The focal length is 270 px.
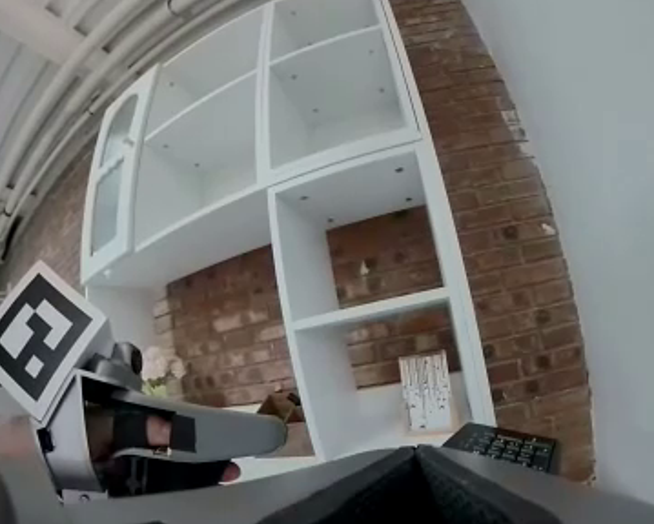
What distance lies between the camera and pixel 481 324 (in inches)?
23.11

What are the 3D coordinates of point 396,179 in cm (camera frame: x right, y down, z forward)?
(12.3, -15.9, 50.9)

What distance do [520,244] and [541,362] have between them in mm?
315

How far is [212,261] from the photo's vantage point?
84.5 centimetres

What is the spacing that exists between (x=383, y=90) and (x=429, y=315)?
0.608 metres

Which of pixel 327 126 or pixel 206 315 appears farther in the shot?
pixel 206 315

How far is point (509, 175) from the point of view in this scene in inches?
24.69

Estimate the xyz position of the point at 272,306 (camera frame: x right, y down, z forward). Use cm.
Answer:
(-16.5, 12.9, 83.9)

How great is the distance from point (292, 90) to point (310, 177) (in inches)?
13.59

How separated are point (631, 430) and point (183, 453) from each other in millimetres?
733

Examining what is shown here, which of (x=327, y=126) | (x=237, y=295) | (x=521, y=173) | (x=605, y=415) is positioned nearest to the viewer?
(x=605, y=415)

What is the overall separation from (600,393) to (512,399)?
22.8 cm

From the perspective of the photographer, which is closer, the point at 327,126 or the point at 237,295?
the point at 327,126

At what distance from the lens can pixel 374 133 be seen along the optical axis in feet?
2.416

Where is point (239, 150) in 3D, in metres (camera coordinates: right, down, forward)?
(-0.275, -0.341, 0.867)

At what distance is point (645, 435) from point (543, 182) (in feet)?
2.188

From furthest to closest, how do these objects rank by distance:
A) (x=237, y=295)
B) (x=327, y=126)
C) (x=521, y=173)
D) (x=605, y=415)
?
(x=237, y=295) > (x=327, y=126) > (x=521, y=173) > (x=605, y=415)

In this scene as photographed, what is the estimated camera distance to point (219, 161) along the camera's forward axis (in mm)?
901

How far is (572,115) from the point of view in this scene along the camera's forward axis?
1.302 feet

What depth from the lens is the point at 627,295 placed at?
0.303 m

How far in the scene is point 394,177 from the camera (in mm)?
502

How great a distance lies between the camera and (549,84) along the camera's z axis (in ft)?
1.491

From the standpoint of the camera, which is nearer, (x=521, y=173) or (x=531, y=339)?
(x=531, y=339)
